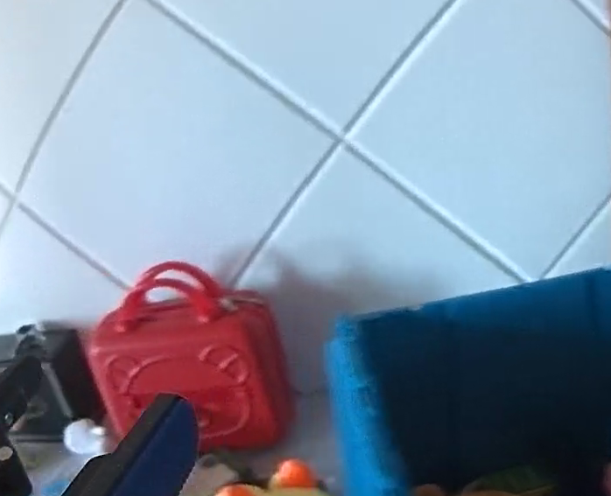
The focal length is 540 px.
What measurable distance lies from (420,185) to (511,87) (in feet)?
0.709

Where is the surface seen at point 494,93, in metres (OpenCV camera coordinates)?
(0.290, -0.246, 0.786)

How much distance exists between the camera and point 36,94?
2.723 ft

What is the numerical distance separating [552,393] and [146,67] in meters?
0.754

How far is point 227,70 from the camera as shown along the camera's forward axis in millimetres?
804

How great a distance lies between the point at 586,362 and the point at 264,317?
1.477ft

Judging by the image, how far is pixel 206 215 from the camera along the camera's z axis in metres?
0.880

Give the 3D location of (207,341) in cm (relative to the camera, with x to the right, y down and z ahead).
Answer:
(-14.2, 13.1, 75.0)

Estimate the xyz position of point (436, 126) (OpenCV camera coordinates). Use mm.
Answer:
(201, -191, 810)

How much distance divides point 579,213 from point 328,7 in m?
0.540

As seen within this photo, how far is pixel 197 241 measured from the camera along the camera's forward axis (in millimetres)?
895

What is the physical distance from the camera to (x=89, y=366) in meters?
0.982

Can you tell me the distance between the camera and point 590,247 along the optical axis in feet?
2.799

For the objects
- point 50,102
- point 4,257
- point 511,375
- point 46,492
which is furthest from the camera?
point 4,257

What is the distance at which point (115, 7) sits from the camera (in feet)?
2.558

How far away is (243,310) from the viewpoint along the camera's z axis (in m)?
0.778

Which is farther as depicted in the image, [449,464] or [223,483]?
[223,483]

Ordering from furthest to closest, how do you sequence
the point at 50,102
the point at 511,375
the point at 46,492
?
the point at 50,102, the point at 46,492, the point at 511,375

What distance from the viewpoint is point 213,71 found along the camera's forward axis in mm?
806

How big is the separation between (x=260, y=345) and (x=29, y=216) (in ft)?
1.655

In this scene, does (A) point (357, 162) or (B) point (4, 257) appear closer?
(A) point (357, 162)

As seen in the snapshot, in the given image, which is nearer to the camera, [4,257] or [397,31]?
[397,31]

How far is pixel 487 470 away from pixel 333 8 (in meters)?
0.686
